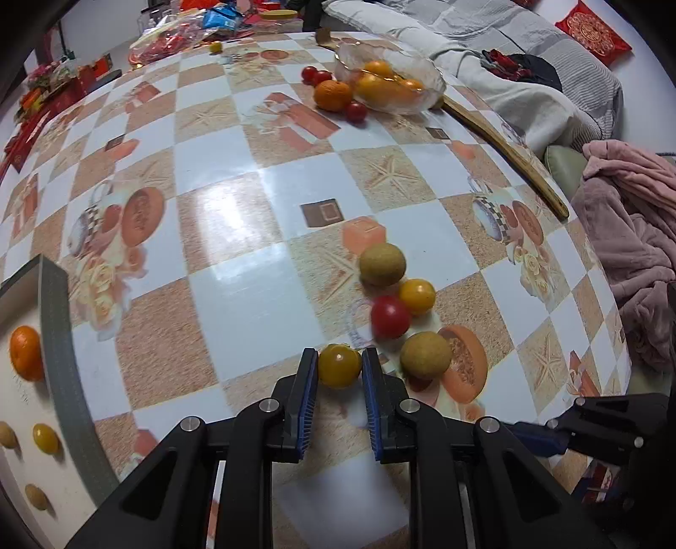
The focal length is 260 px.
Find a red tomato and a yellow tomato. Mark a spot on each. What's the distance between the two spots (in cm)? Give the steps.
Red tomato: at (391, 317), depth ≈ 13.5 cm
Yellow tomato: at (338, 366), depth ≈ 11.5 cm
Offset across the image ≈ 3.4 cm
Depth offset = 13.5 − 11.5 = 2.0 cm
Total distance = √(offset across the image² + depth offset²) = √(3.4² + 2.0²) = 3.9 cm
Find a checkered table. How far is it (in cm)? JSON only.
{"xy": [235, 202], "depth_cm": 16.0}
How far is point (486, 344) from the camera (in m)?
0.159
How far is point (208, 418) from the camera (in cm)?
11.5
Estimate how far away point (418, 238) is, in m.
0.176
